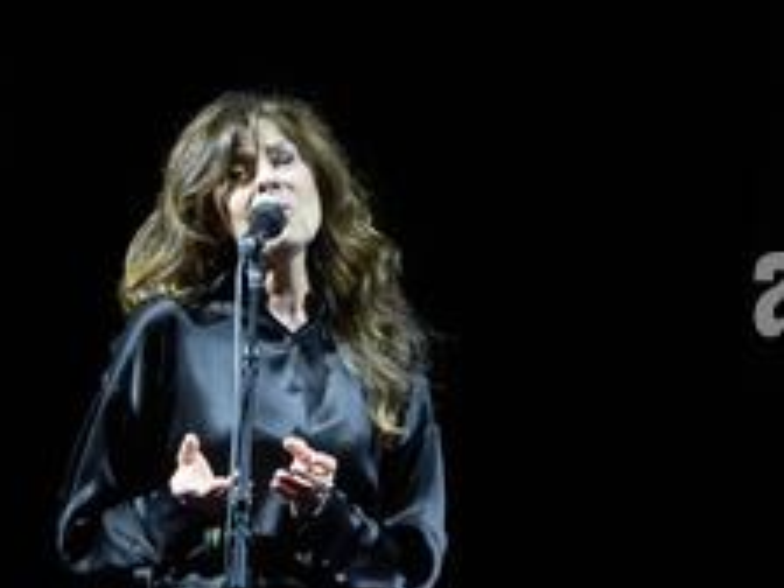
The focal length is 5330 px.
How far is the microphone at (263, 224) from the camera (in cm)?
707.4
